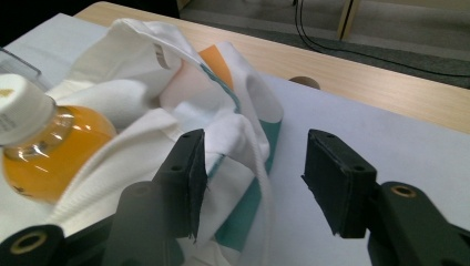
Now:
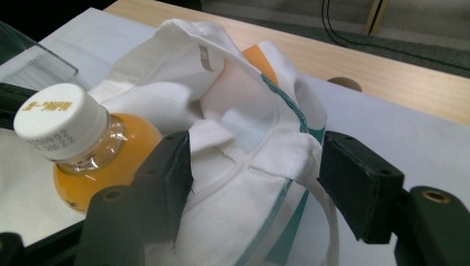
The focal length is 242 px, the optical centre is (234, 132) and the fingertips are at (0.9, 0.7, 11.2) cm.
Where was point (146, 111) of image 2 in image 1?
[103, 106]
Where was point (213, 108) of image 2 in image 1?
[169, 102]
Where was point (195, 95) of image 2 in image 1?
[153, 92]
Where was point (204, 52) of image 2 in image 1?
[159, 51]
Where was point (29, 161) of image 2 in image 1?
out of view
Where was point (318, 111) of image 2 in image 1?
[273, 105]
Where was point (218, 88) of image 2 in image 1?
[176, 84]
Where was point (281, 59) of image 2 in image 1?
[236, 58]
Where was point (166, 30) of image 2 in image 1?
[118, 29]
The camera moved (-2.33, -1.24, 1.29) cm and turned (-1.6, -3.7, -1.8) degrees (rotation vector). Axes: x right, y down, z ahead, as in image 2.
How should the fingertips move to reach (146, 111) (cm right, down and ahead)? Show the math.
Match in image 1: (103, 106)
Lens distortion: small
Corrected for the turn = (103, 106) rotated by (1.6, 3.7, 1.8) degrees = (123, 96)
Disparity in x = 123 - 146 = -23 px
Pixels from centre = 123 - 234 = -111 px
Depth = (focal length × move right - pixels from centre × move ahead) / disparity = (242 × (-2.33) - (-111) × 1.29) / (-23) = (-563.86 - (-143.19)) / (-23) = -420.67 / (-23) = 18.3 cm
Right of the camera = (x - centre x) × depth / focal length = (146 - 234) × 18.3 / 242 = -6.7 cm
Down from the camera = (y - centre y) × depth / focal length = (111 - 132) × 18.3 / 242 = -1.6 cm
From the fingertips = (right, down, depth) - fingertips = (-6.7, -1.6, 18.3) - (0.9, 0.7, 11.2) = (-7.6, -2.3, 7.1) cm
Between the fingers? no
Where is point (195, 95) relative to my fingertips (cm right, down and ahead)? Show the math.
Match in image 1: (153, 92)
Lens distortion: small
Corrected for the turn = (153, 92) rotated by (1.6, 3.7, 1.8) degrees = (171, 84)
Disparity in x = 171 - 195 = -24 px
Pixels from centre = 171 - 234 = -63 px
Depth = (focal length × move right - pixels from centre × move ahead) / disparity = (242 × (-2.33) - (-63) × 1.29) / (-24) = (-563.86 - (-81.27)) / (-24) = -482.59 / (-24) = 20.1 cm
Right of the camera = (x - centre x) × depth / focal length = (195 - 234) × 20.1 / 242 = -3.2 cm
Down from the camera = (y - centre y) × depth / focal length = (95 - 132) × 20.1 / 242 = -3.1 cm
From the fingertips = (right, down, depth) - fingertips = (-3.2, -3.1, 20.1) - (0.9, 0.7, 11.2) = (-4.1, -3.8, 8.9) cm
Between the fingers? no
